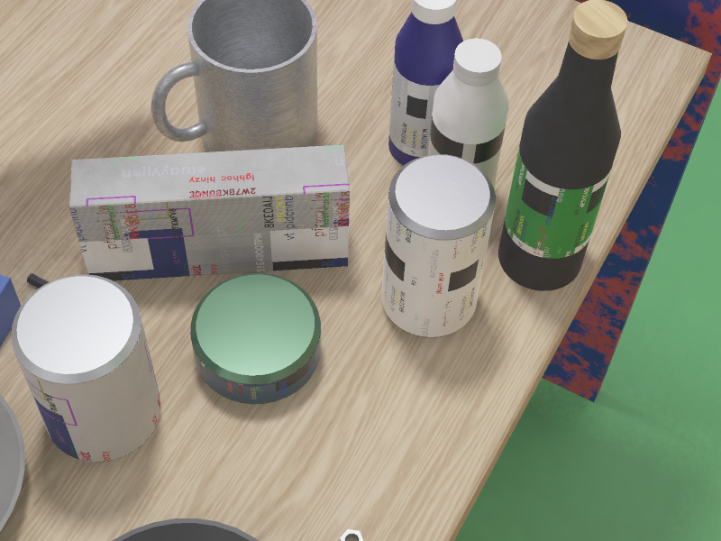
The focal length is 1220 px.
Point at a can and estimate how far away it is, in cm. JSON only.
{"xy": [256, 338], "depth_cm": 78.3}
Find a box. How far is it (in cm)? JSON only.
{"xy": [212, 212], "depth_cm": 79.2}
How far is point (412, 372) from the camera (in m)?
0.811
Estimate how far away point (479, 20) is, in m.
1.000
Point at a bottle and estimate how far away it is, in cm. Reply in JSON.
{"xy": [565, 156], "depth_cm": 73.4}
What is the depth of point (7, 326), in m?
0.816
